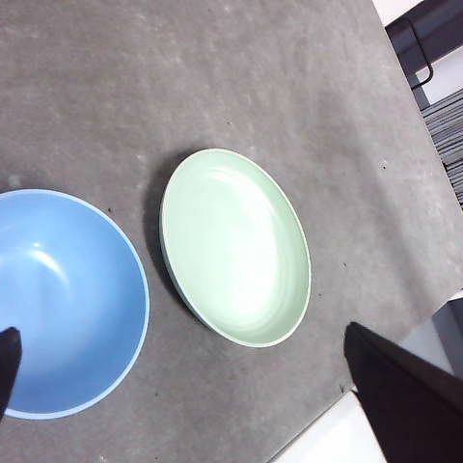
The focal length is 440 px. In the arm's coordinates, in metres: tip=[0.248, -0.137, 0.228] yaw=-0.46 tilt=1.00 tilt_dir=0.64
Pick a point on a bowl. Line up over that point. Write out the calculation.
Bowl: pixel (35, 302)
Spot straight below the gripper: (16, 402)
Gap right in the picture ≈ 0.011 m
Gap up in the picture ≈ 0.069 m
Picture right, in the arm's axes = (cos(yaw), sin(yaw)) = (cos(-0.46), sin(-0.46)) = (0.896, -0.444)
Picture up, in the arm's axes = (-sin(yaw), cos(yaw)) = (0.444, 0.896)
Move = gap right * picture right + gap up * picture up = 0.011 * (0.896, -0.444) + 0.069 * (0.444, 0.896) = (0.040, 0.057) m
New position = tip + move = (0.248, -0.137) + (0.040, 0.057) = (0.288, -0.080) m
Length of the move = sqrt(0.040^2 + 0.057^2) = 0.070 m
Lined up before moving (within 0.02 m)? 0.070 >= 0.02, so no
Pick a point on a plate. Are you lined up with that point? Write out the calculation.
Plate: pixel (235, 246)
Spot straight below the gripper: (16, 402)
Gap right in the picture ≈ 0.205 m
Gap up in the picture ≈ 0.168 m
Picture right, in the arm's axes = (cos(yaw), sin(yaw)) = (cos(-0.46), sin(-0.46)) = (0.896, -0.444)
Picture up, in the arm's axes = (-sin(yaw), cos(yaw)) = (0.444, 0.896)
Move = gap right * picture right + gap up * picture up = 0.205 * (0.896, -0.444) + 0.168 * (0.444, 0.896) = (0.258, 0.060) m
New position = tip + move = (0.248, -0.137) + (0.258, 0.060) = (0.506, -0.077) m
Length of the move = sqrt(0.258^2 + 0.060^2) = 0.265 m
Lined up (within 0.02 m)? 0.265 >= 0.02, so no
